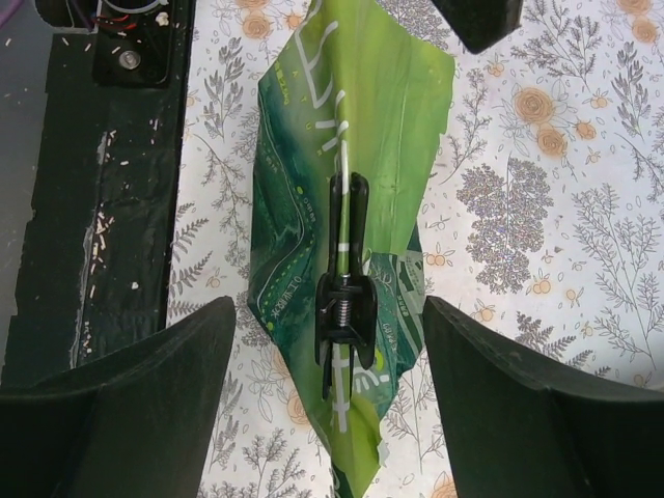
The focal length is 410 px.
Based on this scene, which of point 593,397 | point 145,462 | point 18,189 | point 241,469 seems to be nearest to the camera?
point 593,397

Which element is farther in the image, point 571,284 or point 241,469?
point 571,284

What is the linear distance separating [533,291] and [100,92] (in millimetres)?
435

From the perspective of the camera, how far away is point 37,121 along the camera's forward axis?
36.8cm

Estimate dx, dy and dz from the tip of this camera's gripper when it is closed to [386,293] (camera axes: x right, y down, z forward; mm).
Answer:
(34, 5, 101)

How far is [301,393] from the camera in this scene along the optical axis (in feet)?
0.69

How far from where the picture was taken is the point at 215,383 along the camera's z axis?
128mm

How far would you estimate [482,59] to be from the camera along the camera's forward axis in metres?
0.41

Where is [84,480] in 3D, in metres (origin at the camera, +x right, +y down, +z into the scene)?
(-0.040, 0.037, 0.065)

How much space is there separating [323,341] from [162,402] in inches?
3.12

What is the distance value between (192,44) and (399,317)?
1.079 feet

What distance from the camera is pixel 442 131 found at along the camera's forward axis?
0.25 meters

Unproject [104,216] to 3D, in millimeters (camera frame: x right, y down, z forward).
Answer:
(-199, -33, 353)

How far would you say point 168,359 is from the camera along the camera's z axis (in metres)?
0.09

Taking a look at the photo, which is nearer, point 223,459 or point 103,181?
point 223,459

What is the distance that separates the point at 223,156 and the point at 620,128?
15.19 inches

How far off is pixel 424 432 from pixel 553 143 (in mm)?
292

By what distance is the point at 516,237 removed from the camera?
14.41 inches

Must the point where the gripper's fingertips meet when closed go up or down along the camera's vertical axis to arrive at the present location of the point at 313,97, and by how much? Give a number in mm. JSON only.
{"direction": "up", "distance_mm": 95}

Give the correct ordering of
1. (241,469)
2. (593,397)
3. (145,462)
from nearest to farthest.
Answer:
(593,397)
(145,462)
(241,469)

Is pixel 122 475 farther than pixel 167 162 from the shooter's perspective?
No

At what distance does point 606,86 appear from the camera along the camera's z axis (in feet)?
1.34

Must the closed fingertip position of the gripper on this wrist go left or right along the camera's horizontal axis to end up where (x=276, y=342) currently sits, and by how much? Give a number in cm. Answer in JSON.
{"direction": "left", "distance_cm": 2.9}

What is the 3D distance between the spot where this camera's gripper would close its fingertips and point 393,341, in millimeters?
99

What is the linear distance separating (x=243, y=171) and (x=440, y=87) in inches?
7.56

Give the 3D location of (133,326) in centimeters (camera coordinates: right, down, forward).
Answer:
(-16.4, 6.0, 33.5)

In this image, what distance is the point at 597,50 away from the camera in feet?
1.37
